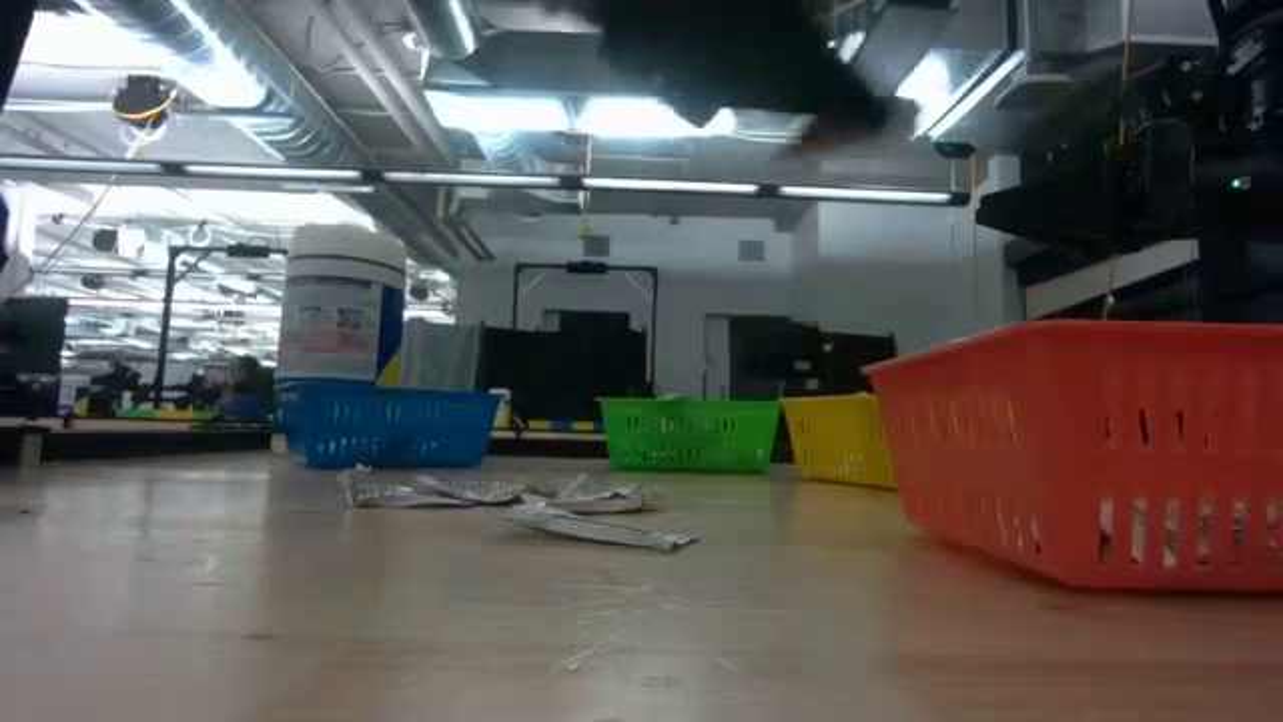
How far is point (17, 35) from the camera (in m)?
0.375
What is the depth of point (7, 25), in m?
0.370
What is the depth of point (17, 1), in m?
0.371
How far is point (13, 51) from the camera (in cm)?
37.6
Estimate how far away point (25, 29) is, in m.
0.377
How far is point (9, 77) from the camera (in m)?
0.378
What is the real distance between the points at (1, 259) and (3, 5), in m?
0.143
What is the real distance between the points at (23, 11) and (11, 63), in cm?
3.0
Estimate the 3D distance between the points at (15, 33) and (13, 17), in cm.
0.8
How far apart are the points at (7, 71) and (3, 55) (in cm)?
0.8
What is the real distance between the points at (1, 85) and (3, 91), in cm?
0.3
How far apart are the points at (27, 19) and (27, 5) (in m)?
0.008
